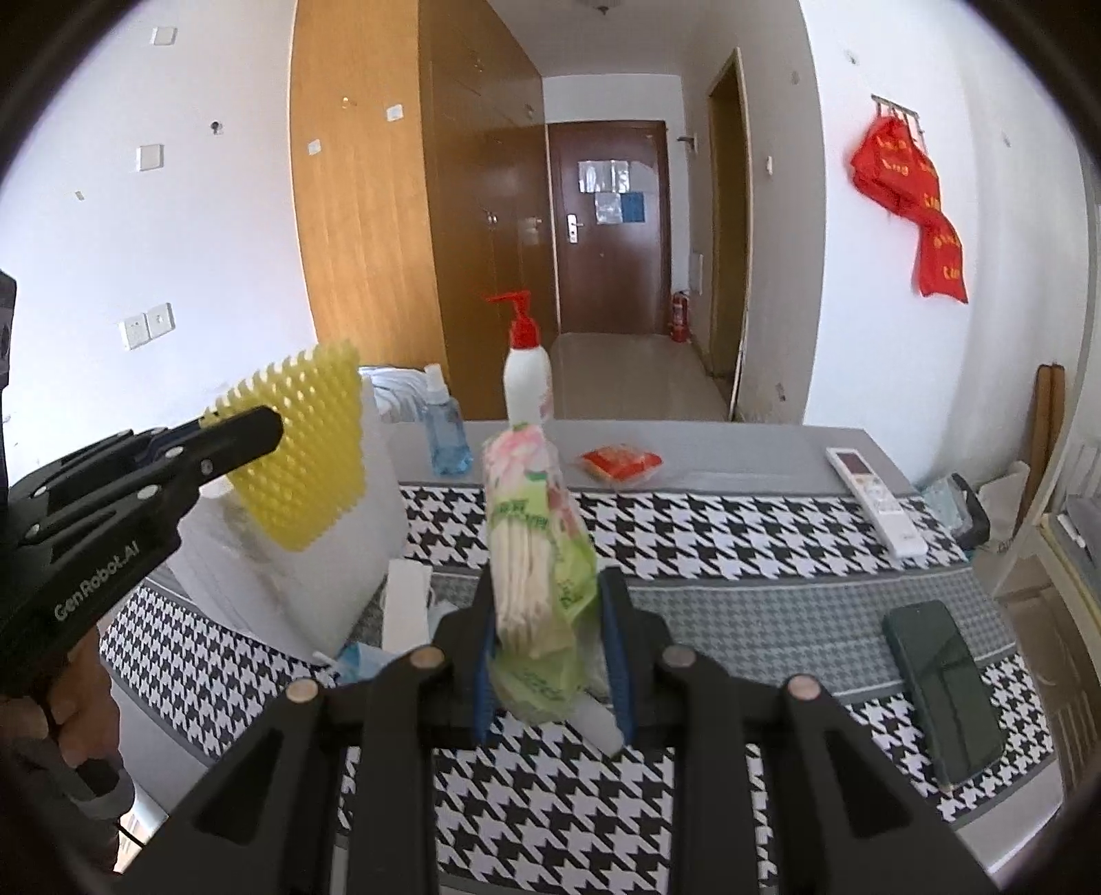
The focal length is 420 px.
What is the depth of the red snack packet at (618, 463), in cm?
45.3
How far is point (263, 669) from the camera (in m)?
0.251
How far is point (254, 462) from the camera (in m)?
0.137
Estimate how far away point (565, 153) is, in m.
2.926
